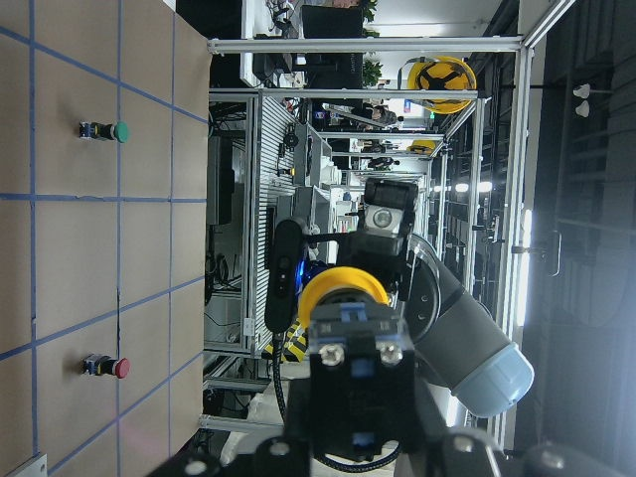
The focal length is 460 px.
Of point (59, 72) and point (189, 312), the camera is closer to point (59, 72).
